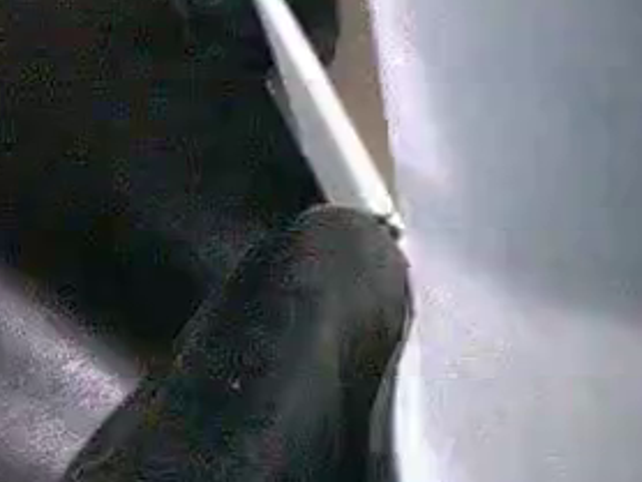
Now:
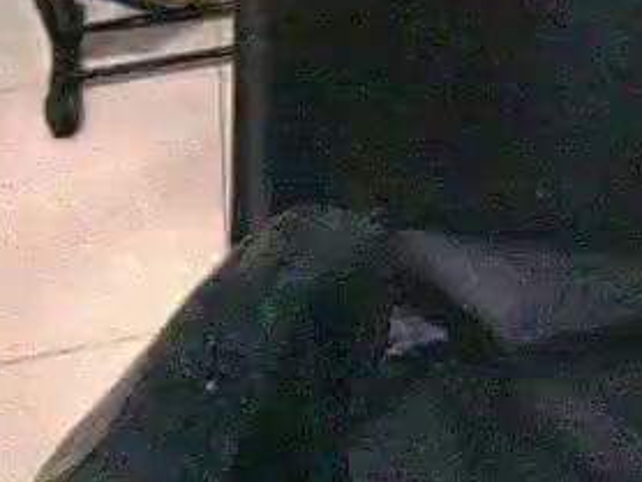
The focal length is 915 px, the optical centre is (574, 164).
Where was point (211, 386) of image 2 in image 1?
on the gripper
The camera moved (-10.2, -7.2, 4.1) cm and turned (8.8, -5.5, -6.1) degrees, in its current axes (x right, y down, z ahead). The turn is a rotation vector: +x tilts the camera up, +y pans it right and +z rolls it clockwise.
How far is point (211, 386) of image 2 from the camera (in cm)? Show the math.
Same point in image 1: it moves with the camera, so can't triangulate
Estimated depth ~ 6.9 cm
